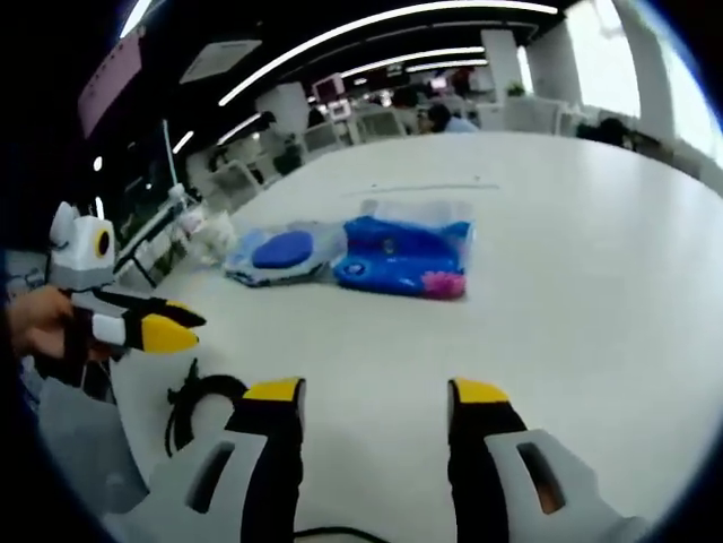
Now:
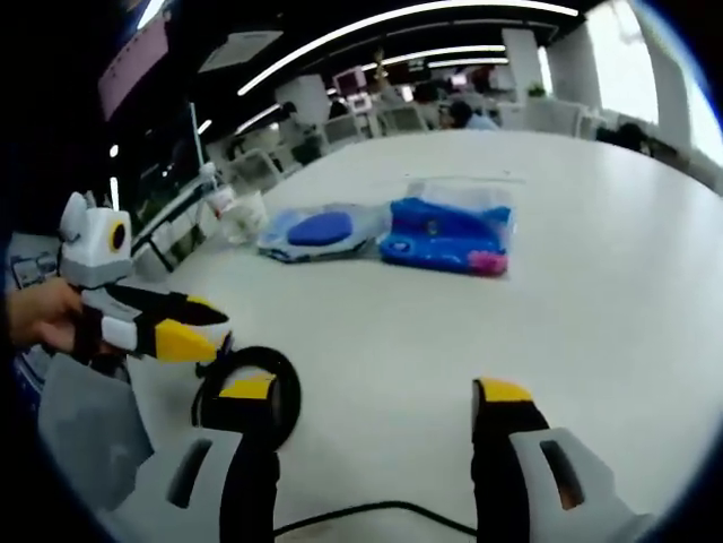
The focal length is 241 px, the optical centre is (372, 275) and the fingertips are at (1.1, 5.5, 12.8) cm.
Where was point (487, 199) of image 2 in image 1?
[447, 213]
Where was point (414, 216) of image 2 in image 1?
[368, 236]
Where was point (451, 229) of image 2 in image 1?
[408, 247]
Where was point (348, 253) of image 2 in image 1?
[305, 277]
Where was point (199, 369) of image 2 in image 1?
[170, 395]
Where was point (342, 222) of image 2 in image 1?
[304, 241]
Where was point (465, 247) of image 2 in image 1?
[422, 266]
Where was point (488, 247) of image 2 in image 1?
[447, 266]
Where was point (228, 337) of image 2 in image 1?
[194, 366]
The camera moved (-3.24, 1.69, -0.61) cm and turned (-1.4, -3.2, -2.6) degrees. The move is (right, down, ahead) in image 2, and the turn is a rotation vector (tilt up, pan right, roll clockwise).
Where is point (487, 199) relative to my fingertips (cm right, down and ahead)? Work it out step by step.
In image 1: (447, 213)
Lens distortion: too large to triangulate
Depth ~ 22.0 cm
Right of the camera ~ 12.0 cm
Down from the camera ~ -7.8 cm
Offset = (right, down, depth) - fingertips = (12.0, -7.8, 22.0) - (1.1, 5.5, 12.8) = (10.9, -13.3, 9.2) cm
Between the fingers? no
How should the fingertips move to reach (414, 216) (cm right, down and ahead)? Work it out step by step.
In image 1: (368, 236)
Lens distortion: small
With the camera's turn undone = (368, 236) rotated by (1.4, 3.2, 2.6) degrees = (383, 230)
Shift in x = 383 - 414 = -31 px
Pixels from centre = 383 - 372 = 11 px
Depth = (focal length * move right - pixels from centre * move ahead) / shift = (241 * (-3.24) - 11 * (-0.61)) / (-31) = (-780.84 - (-6.71)) / (-31) = -774.13 / (-31) = 25.0 cm
Right of the camera ~ 4.5 cm
Down from the camera ~ -6.3 cm
Offset = (right, down, depth) - fingertips = (4.5, -6.3, 25.0) - (1.1, 5.5, 12.8) = (3.4, -11.8, 12.2) cm
Between the fingers? no
